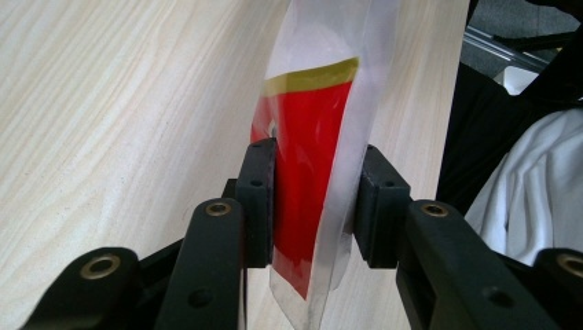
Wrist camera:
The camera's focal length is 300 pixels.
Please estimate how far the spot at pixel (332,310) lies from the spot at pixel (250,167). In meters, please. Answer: 0.157 meters
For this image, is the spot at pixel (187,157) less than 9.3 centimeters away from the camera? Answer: no
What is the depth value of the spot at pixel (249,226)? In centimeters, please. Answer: 8.4 centimeters
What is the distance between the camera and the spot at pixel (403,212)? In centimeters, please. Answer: 8.4 centimeters
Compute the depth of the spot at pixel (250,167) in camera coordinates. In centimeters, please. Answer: 9.3 centimeters
